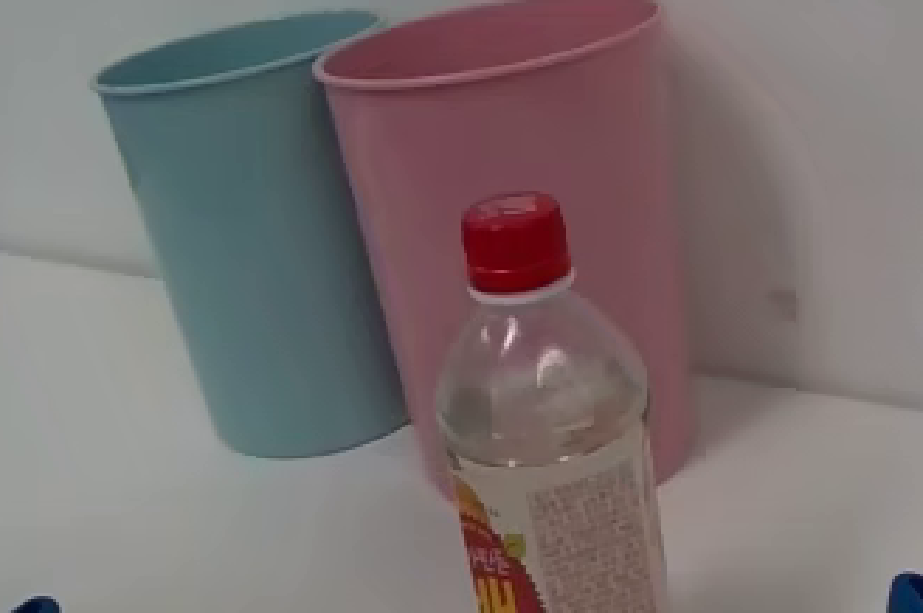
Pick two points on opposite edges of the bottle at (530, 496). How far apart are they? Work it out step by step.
Physical size ≈ 6.3 cm
Endpoints: (455, 504), (654, 483)
Size in the image = √((654 − 455)² + (504 − 483)²) = 200 px
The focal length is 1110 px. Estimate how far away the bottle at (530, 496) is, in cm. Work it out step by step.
Depth = focal length × physical size / size in the image = 1110 × 6.3 / 200 = 35.0 cm
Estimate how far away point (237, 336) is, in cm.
59.5
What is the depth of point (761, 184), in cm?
56.9
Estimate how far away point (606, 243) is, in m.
0.478
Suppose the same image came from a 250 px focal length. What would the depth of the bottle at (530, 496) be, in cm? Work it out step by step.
Depth = focal length × physical size / size in the image = 250 × 6.3 / 200 = 7.9 cm
